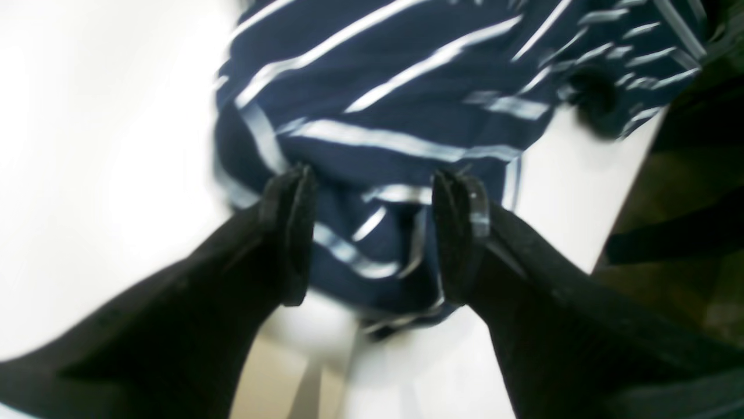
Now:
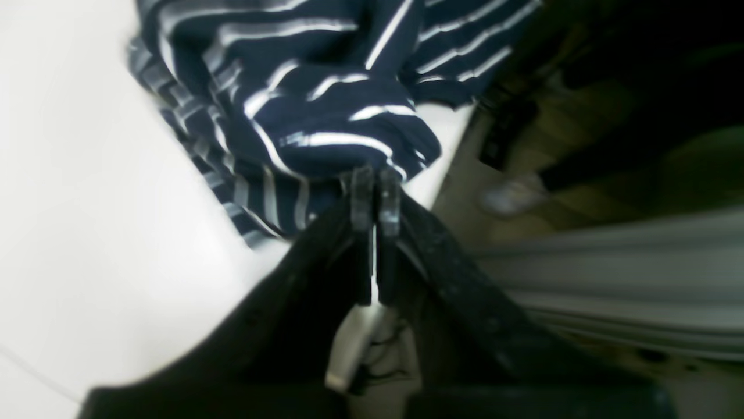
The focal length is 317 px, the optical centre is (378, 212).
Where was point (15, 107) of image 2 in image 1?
[119, 128]
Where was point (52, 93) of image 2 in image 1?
[163, 116]
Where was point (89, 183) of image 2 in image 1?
[187, 233]
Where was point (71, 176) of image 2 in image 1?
[168, 222]
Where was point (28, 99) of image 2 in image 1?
[134, 120]
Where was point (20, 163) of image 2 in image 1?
[112, 197]
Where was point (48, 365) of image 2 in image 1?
out of view
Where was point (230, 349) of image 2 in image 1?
on the gripper
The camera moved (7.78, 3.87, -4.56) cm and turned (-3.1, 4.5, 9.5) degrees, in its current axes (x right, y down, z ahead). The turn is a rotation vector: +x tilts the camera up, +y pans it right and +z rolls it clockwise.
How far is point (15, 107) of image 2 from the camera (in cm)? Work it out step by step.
In image 1: (119, 128)
Lens distortion: too large to triangulate
Estimated depth ≈ 19.8 cm
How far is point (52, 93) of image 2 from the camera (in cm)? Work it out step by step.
In image 1: (163, 116)
Lens distortion: too large to triangulate
Estimated depth ≈ 20.5 cm
